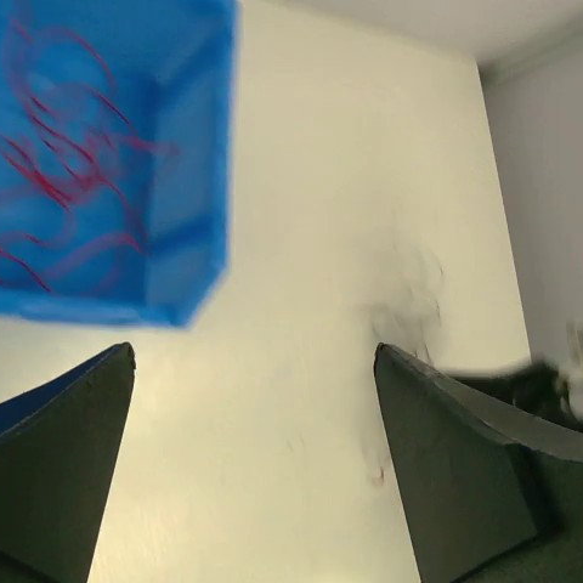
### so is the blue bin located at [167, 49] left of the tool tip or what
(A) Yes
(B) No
(A) Yes

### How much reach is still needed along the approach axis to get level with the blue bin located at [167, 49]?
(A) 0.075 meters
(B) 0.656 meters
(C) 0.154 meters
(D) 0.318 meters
(D) 0.318 meters

